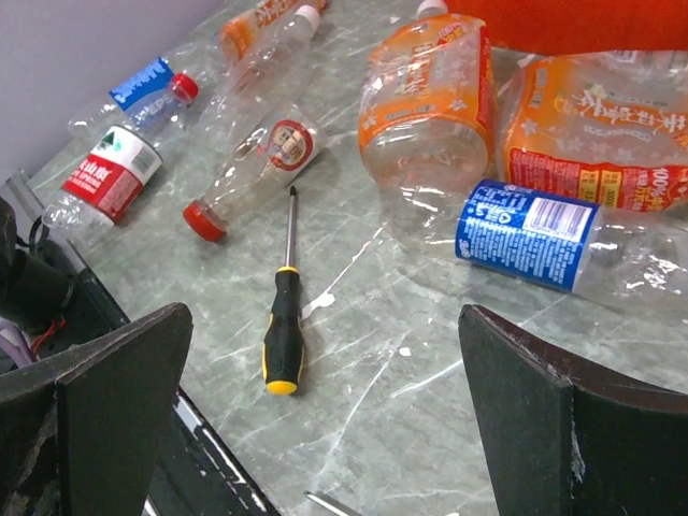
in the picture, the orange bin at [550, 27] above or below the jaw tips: Above.
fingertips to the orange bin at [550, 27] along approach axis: 326 millimetres.
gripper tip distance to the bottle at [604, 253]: 193 millimetres.
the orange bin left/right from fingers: Right: 184 millimetres.
